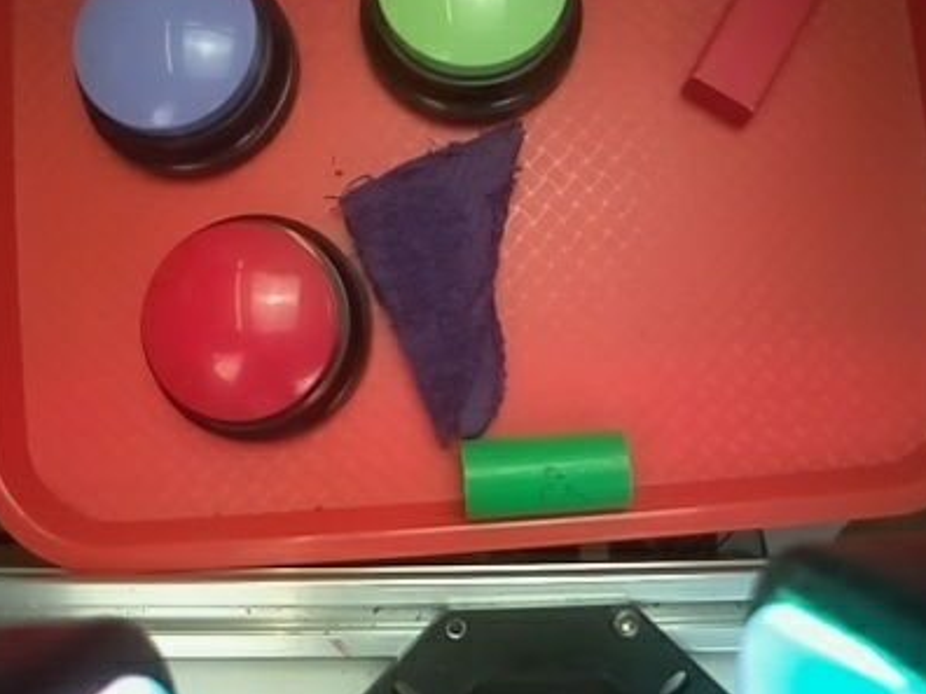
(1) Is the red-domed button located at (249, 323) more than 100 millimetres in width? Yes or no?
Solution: no
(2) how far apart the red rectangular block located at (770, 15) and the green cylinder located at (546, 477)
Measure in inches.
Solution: Approximately 8.1 inches.
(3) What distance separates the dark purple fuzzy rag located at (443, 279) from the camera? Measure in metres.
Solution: Around 0.289 metres.
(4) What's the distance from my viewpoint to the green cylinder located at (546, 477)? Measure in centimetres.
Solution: About 28.3 centimetres.
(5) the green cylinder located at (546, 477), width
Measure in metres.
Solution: That'd be about 0.028 metres.
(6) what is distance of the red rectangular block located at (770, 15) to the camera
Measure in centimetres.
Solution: Roughly 30.0 centimetres.
